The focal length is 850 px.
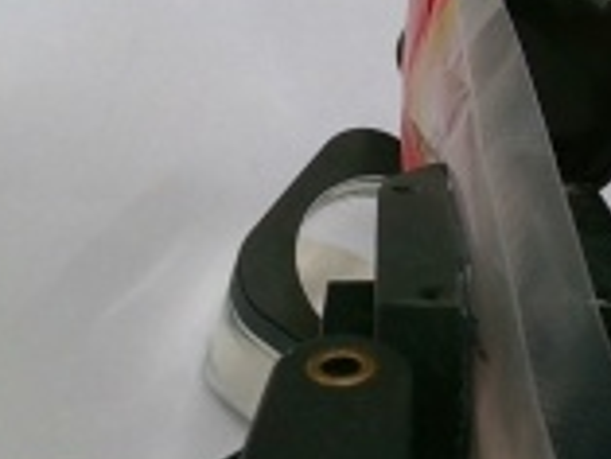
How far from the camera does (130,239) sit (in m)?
0.312

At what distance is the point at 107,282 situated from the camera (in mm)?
303

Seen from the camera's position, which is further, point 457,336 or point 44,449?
point 44,449

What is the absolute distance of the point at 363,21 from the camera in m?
0.384

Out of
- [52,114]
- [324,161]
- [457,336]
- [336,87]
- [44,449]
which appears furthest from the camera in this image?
[336,87]

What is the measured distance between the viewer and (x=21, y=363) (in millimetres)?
284

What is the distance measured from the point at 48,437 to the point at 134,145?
0.370ft

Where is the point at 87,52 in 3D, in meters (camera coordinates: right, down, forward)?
(-0.085, -0.070, 0.344)

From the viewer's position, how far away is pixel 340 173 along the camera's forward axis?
245mm

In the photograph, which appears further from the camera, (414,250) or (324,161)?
(324,161)

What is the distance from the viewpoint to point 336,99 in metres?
0.360

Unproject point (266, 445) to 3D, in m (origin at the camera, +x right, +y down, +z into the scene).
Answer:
(-0.003, 0.017, 0.067)

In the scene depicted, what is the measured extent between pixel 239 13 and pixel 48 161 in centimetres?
10.7

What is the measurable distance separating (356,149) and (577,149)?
0.213 ft

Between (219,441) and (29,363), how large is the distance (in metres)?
0.067

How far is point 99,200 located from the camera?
1.038 ft

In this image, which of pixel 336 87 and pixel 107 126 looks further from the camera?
pixel 336 87

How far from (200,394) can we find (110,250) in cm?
6.1

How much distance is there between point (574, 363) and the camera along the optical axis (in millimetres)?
76

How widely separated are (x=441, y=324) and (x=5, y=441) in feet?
0.731

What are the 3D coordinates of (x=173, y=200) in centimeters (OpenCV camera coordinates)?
(-4.8, -1.1, 32.3)

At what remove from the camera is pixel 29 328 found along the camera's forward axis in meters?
0.290

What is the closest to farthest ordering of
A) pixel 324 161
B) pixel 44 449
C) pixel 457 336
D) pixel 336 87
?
pixel 457 336 < pixel 324 161 < pixel 44 449 < pixel 336 87
